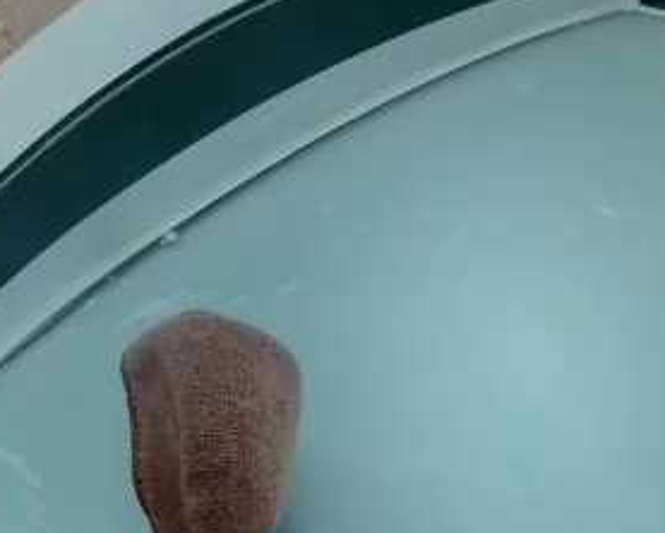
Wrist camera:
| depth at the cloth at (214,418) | 90 mm |
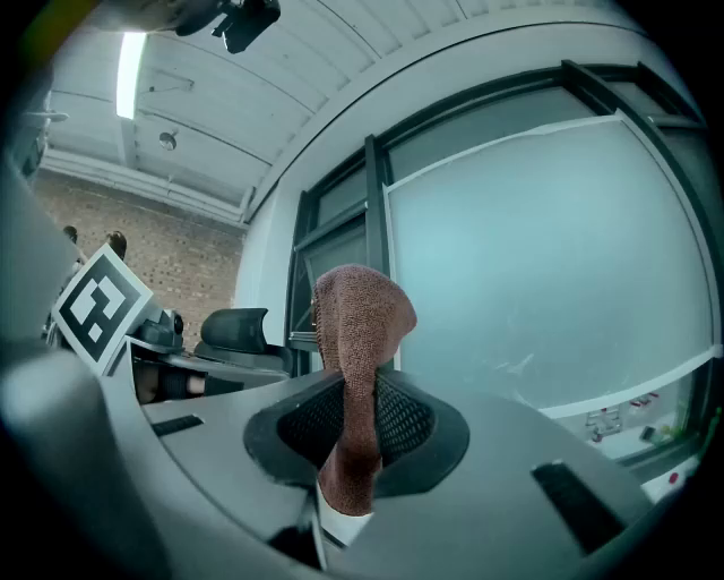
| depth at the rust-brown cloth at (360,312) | 104 mm |
